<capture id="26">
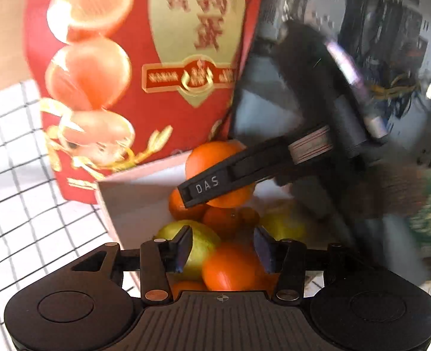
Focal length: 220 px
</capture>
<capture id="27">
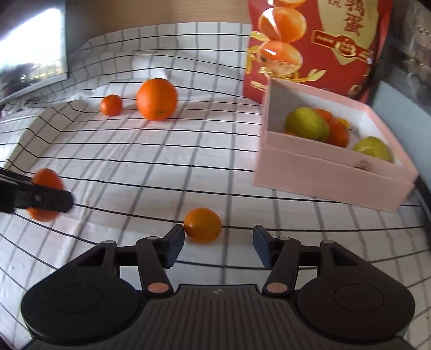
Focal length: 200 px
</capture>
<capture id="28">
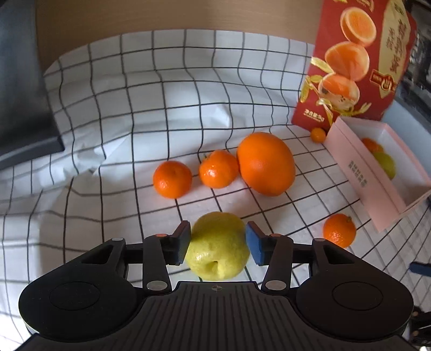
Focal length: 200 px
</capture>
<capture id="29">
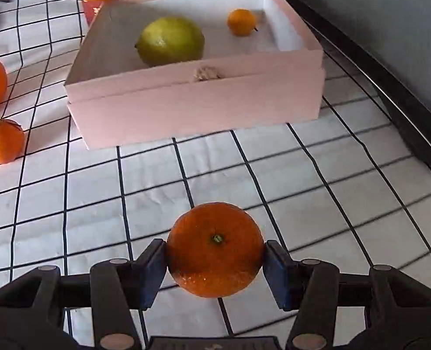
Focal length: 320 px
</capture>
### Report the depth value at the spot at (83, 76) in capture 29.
roughly 9.8 in

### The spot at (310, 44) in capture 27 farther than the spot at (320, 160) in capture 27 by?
roughly 3.3 in

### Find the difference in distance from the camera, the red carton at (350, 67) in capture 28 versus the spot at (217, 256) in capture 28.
roughly 5.2 in

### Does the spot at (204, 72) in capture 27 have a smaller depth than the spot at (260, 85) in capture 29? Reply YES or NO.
NO

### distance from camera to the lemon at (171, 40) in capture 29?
roughly 10.9 in

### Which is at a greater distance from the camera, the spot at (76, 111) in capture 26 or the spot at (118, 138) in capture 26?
the spot at (118, 138) in capture 26

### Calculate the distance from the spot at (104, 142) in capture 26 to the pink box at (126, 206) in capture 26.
roughly 3.2 in

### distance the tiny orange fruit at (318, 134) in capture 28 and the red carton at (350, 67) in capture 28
roughly 5.7 in

